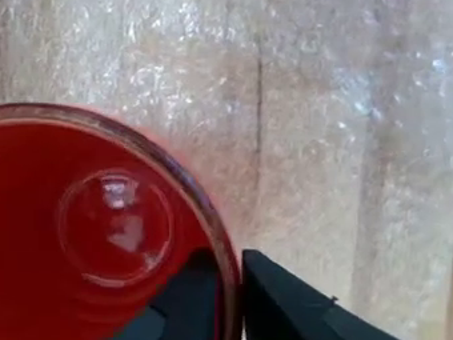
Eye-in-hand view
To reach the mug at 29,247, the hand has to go left.
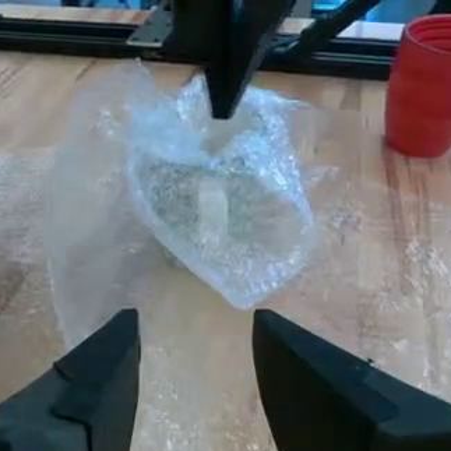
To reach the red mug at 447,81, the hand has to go right.
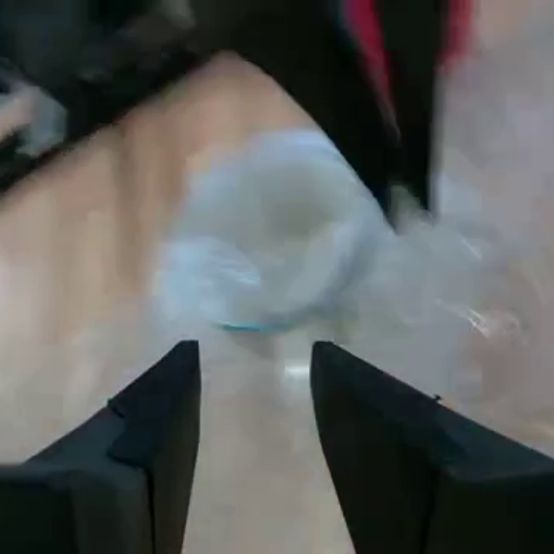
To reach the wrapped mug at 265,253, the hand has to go right.
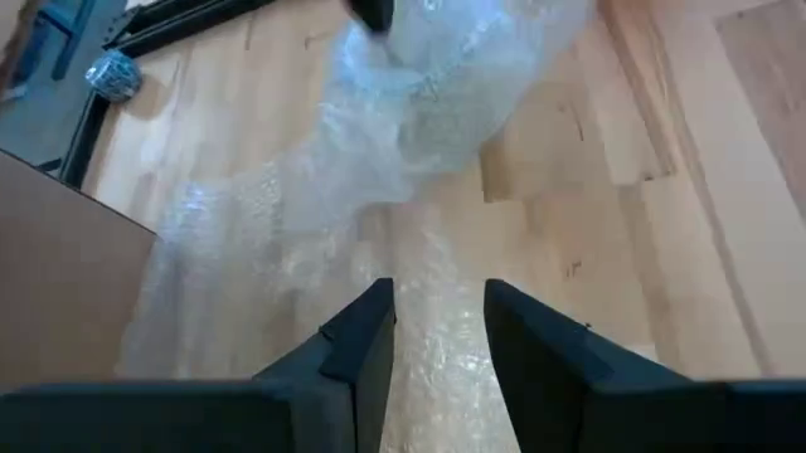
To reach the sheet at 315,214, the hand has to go left.
